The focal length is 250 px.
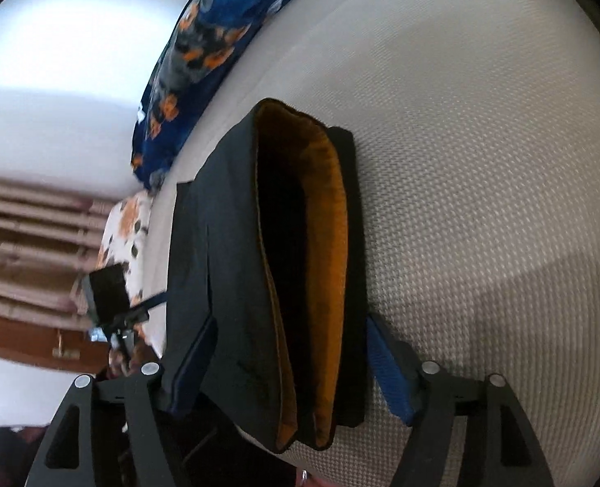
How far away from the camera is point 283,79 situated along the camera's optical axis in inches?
10.07

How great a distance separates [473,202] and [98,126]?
99.3cm

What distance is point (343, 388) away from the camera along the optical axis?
116 mm

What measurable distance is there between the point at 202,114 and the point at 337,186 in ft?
1.77

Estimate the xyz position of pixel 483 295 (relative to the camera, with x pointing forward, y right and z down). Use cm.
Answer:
(8.6, 8.0, 2.2)

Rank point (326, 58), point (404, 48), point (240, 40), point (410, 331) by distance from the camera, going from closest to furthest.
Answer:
point (410, 331) → point (404, 48) → point (326, 58) → point (240, 40)

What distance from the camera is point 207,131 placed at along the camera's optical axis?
44.4cm

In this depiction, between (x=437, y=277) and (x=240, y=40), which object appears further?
(x=240, y=40)

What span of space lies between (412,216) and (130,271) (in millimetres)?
959

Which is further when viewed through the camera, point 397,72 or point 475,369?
point 397,72

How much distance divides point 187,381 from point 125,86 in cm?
79.1

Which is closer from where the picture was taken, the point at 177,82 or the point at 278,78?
the point at 278,78

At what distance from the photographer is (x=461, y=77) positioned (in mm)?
101

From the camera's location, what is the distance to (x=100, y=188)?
3.053ft

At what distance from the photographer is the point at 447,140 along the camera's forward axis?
0.11 meters

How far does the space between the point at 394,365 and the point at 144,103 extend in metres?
0.78

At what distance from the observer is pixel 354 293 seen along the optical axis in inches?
5.04

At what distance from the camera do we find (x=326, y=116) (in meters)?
0.18

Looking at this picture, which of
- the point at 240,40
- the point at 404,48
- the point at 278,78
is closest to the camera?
the point at 404,48

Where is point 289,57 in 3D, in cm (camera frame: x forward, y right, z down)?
(26.1, -1.0, -24.1)

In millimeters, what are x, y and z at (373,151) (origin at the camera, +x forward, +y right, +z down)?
(146, 46, -58)

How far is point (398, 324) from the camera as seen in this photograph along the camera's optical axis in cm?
11.2

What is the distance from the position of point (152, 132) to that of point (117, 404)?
0.65 m
